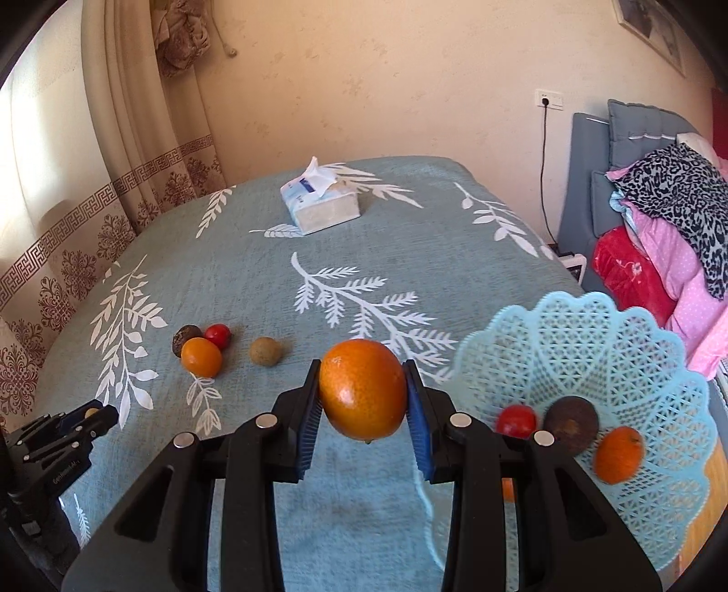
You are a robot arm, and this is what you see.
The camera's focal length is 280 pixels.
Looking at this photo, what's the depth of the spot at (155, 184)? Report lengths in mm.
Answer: 662
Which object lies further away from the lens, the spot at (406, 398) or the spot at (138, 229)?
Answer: spot at (138, 229)
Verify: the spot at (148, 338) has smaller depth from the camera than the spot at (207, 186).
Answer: yes
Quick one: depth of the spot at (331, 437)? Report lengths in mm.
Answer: 181
